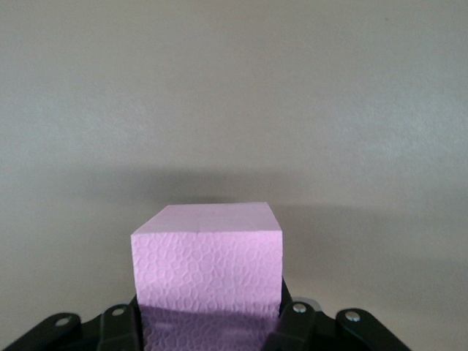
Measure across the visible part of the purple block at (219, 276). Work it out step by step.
True size ~ 6.0 cm
Edges: (134, 276), (281, 276)
Size in pixels = 281 - 134 = 147 px
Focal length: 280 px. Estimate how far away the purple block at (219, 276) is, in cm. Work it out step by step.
Distance from the camera = focal length * true size / size in pixels = 280 * 6.0 / 147 = 11.4 cm
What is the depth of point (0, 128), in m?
0.30
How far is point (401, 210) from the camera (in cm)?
23.1
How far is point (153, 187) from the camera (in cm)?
27.0
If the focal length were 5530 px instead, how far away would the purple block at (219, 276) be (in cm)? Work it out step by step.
Distance from the camera = focal length * true size / size in pixels = 5530 * 6.0 / 147 = 225.7 cm
